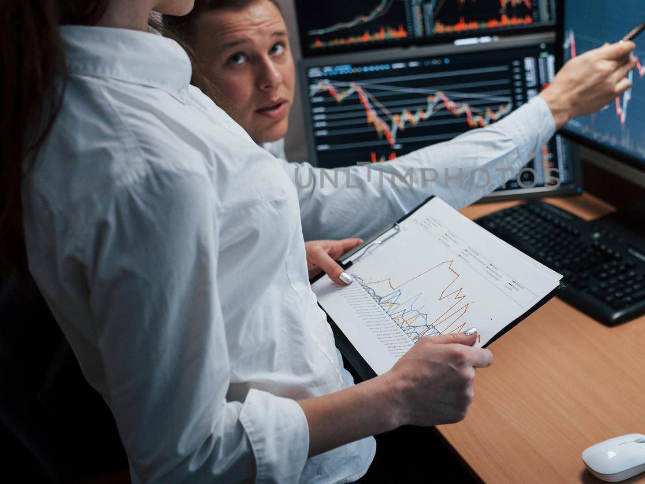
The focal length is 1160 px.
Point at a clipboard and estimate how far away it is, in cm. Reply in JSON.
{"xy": [351, 348], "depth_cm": 143.9}
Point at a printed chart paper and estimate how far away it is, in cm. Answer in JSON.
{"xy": [431, 285], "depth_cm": 147.2}
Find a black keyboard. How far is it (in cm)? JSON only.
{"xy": [587, 260], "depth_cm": 173.8}
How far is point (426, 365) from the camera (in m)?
1.31
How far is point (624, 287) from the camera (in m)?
1.67
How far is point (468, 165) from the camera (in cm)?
170.7
